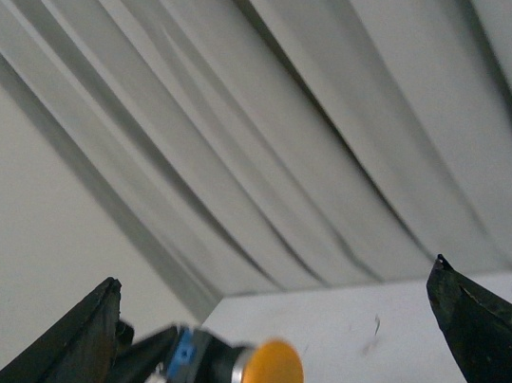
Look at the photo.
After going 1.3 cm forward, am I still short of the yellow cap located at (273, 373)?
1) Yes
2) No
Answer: 1
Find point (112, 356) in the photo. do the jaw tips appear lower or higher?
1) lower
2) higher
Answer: 2
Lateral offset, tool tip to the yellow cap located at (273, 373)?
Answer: 1.2 cm right
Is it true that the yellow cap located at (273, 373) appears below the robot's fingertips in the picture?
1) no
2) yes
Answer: 2
